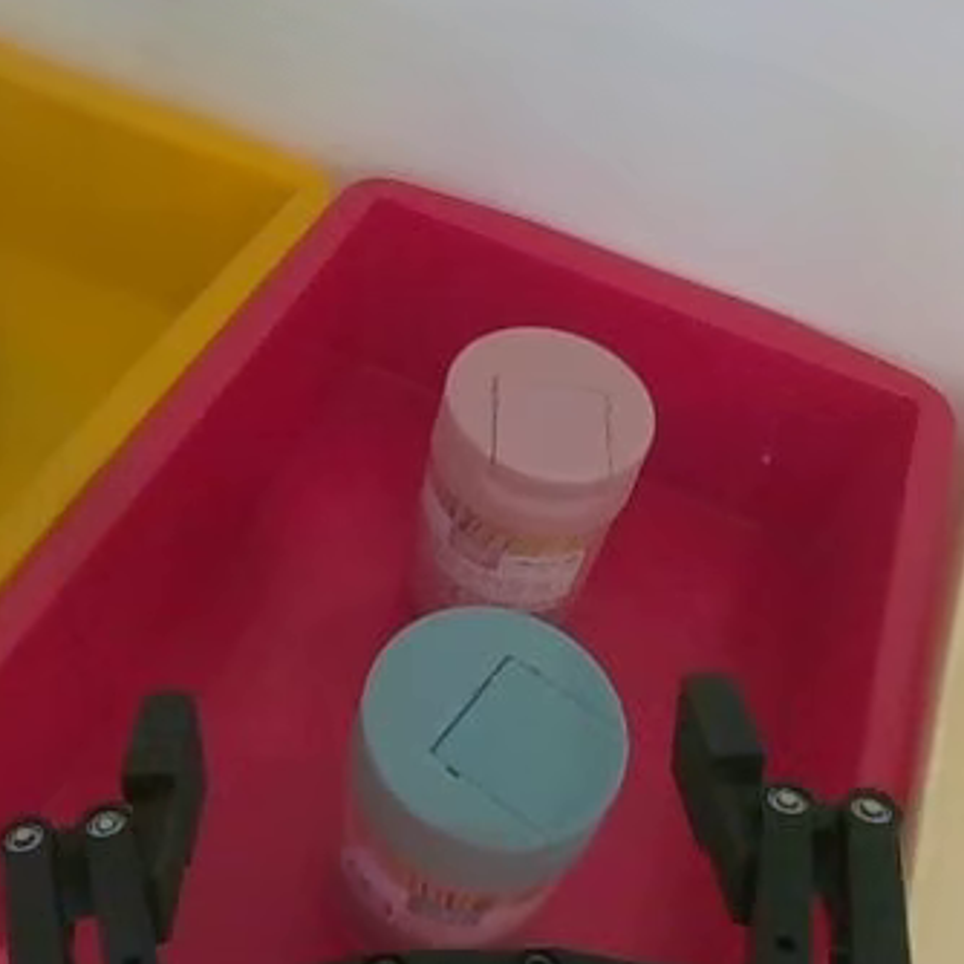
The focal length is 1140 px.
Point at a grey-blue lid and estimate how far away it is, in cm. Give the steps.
Position in the image: (492, 740)
Endpoints: (457, 880), (523, 614)
Span in the image = √((523 - 457)² + (880 - 614)²) = 274 px
Physical span ≈ 5.1 cm
Depth = focal length × physical span / span in the image = 1140 × 5.1 / 274 = 21.2 cm
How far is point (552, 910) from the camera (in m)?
0.269
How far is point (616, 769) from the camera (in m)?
0.203
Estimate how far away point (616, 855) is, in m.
0.280
